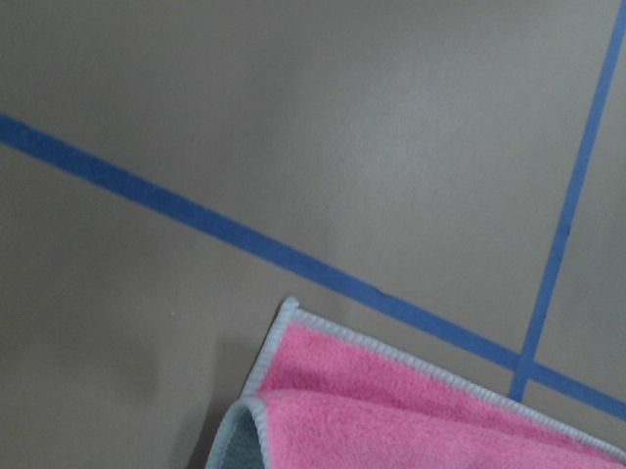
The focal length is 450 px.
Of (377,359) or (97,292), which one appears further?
(377,359)

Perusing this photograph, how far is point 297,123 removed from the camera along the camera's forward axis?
0.209 meters

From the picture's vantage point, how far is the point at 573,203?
26.7 centimetres

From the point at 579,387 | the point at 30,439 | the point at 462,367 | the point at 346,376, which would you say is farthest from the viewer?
the point at 579,387

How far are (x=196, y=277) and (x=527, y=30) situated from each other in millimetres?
230

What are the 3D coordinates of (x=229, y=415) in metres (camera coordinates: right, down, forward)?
(-0.033, 0.071, 0.180)

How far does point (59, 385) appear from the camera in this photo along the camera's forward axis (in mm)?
171

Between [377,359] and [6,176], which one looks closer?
[6,176]

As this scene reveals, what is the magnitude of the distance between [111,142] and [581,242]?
0.845 ft

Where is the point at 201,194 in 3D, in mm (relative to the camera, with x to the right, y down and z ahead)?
(-47, -18, 192)

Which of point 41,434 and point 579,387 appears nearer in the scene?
point 41,434

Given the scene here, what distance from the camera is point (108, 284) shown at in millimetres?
178

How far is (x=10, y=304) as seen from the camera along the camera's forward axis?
0.166 m

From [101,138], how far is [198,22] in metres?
0.065

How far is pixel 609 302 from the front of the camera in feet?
0.896

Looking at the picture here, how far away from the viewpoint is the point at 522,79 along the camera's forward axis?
0.257 meters

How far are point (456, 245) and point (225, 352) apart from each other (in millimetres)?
128

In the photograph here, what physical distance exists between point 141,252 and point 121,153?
40 mm

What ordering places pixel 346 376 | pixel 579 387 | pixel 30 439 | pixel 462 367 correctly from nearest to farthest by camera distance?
pixel 30 439 → pixel 346 376 → pixel 462 367 → pixel 579 387

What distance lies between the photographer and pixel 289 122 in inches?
8.16

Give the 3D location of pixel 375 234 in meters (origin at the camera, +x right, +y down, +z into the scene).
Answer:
(0.030, -0.001, 0.220)

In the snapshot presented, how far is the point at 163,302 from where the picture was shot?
0.606 ft

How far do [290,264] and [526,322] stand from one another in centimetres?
14.0
